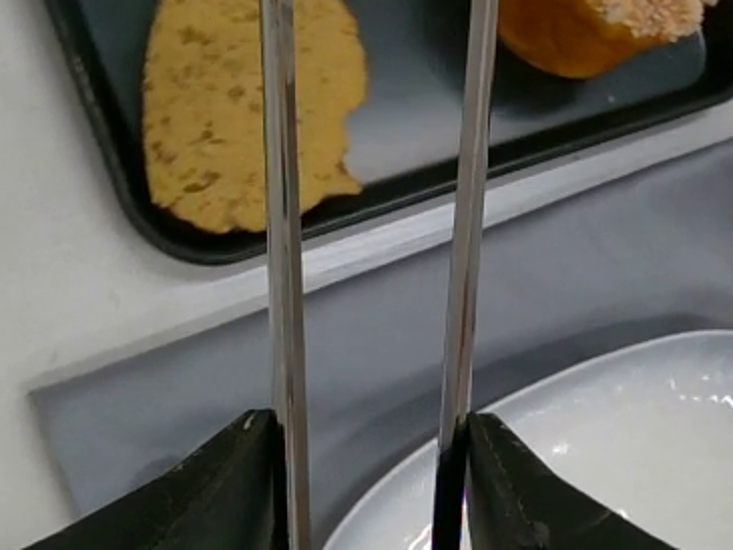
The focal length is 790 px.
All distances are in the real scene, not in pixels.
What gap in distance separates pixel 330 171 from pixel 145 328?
0.336ft

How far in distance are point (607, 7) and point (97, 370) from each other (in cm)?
25.8

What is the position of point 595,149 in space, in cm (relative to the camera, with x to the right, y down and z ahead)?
(11.8, -6.4, 40.6)

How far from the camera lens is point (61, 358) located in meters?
0.325

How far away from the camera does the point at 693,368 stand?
387mm

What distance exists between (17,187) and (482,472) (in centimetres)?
27.5

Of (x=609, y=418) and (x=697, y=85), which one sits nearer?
(x=609, y=418)

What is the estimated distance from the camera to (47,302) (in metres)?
0.326

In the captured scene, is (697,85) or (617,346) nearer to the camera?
(617,346)

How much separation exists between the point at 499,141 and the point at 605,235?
7.2cm

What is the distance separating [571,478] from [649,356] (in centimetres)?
7.1

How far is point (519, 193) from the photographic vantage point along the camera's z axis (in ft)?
1.281

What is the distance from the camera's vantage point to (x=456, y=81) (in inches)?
15.32

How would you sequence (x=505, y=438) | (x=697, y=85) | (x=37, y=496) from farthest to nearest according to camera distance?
(x=697, y=85), (x=37, y=496), (x=505, y=438)

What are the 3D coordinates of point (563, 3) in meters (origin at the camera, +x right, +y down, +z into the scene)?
(0.086, -0.118, 0.348)

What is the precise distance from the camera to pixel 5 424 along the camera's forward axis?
12.46 inches

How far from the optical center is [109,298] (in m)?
0.333

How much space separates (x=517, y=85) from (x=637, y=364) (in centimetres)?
15.0

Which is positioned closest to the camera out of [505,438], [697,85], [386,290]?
[505,438]

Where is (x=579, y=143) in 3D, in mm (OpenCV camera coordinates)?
(106, -65, 392)

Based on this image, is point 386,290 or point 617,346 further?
point 617,346

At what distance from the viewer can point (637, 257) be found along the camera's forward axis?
399 mm

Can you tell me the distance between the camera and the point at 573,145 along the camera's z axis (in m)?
0.392
